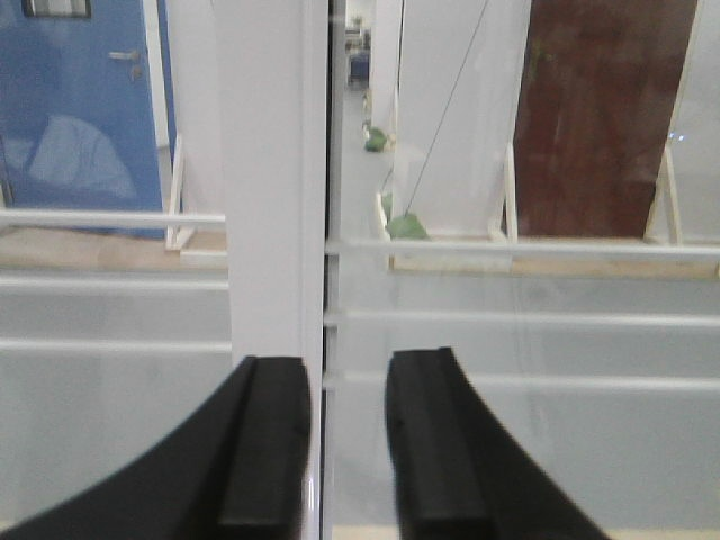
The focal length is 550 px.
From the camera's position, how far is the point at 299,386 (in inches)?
3.96

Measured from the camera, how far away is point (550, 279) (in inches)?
18.86

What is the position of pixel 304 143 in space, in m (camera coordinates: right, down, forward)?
(-0.033, -0.078, 0.424)

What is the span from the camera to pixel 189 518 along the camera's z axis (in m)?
0.065

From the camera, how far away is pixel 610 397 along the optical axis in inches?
20.87

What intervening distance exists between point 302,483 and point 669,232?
0.493m

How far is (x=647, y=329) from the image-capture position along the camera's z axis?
50.1cm

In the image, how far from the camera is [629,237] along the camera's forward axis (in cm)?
48.5

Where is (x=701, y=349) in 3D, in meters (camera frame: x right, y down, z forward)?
(0.320, 0.094, 0.510)

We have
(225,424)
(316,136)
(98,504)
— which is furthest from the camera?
(316,136)

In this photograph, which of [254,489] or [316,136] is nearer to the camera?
[254,489]

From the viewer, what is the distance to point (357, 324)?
48.8 cm

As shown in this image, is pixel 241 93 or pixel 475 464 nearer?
pixel 475 464

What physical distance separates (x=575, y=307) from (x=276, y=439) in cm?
45.5

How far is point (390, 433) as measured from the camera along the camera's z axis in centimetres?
9.3

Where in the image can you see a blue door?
[80, 111]

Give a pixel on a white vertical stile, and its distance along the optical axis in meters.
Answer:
[270,170], 0.447 meters

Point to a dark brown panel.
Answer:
(596, 111)

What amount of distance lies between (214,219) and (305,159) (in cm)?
12.7

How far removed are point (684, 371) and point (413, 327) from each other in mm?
257
